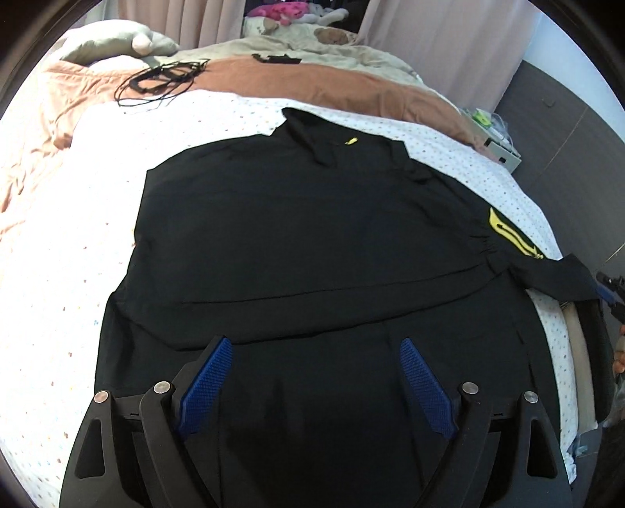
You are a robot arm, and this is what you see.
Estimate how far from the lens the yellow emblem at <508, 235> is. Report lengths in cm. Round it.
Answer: About 38 centimeters
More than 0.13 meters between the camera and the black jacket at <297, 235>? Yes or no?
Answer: Yes
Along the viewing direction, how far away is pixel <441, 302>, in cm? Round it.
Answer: About 24 centimeters
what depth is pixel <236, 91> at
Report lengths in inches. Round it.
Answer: About 16 inches
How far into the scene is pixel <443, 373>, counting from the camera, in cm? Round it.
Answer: About 8 centimeters
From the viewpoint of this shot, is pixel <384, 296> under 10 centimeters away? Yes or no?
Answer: No
